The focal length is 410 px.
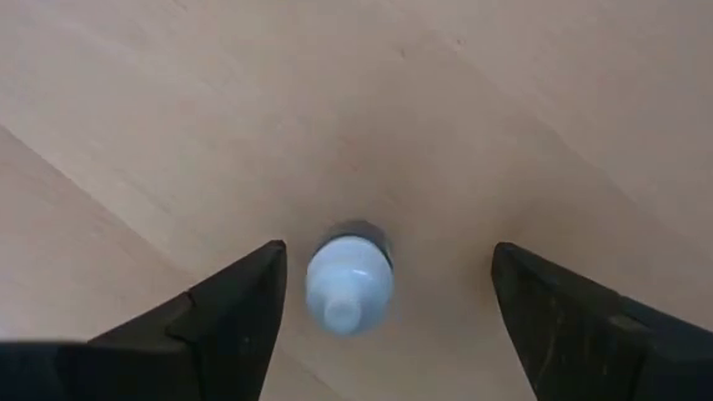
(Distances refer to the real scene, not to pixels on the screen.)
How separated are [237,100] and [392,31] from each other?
0.05m

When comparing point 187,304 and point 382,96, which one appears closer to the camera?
point 187,304

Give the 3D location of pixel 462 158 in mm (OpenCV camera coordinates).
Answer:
(29, -12, 111)

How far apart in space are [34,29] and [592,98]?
0.514ft

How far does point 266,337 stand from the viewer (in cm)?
9.0

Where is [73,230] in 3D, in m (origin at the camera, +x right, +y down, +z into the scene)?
(-0.083, 0.009, 0.117)

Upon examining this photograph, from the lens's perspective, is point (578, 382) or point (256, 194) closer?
point (578, 382)

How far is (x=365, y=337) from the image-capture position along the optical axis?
4.56 inches

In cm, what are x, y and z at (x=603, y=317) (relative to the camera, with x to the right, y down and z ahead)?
(4.1, 1.9, 6.6)

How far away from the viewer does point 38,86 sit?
0.376ft

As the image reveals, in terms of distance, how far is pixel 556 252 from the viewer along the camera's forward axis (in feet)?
0.37

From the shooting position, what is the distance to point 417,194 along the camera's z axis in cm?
11.2

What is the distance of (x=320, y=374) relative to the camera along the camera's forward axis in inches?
4.61

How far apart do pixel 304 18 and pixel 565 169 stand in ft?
0.27

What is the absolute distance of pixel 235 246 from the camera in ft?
0.38

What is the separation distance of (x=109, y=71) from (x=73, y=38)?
0.01 metres

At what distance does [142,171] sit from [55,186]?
27 millimetres

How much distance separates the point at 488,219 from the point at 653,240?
0.04m

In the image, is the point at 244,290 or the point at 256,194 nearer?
the point at 244,290

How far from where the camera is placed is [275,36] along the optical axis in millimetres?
111

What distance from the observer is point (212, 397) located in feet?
0.22
